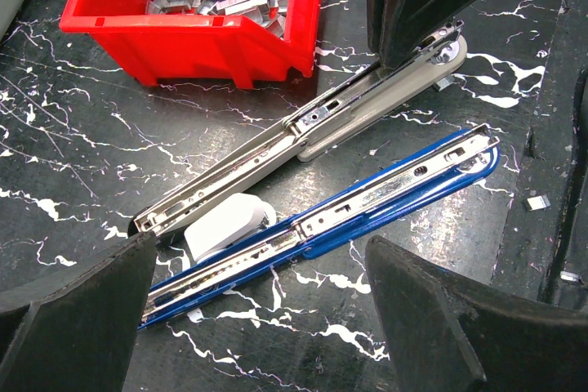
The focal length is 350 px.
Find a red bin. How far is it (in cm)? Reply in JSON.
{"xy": [162, 45], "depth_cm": 26.0}
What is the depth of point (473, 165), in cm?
24.2
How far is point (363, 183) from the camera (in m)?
0.246
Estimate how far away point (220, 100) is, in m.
0.301
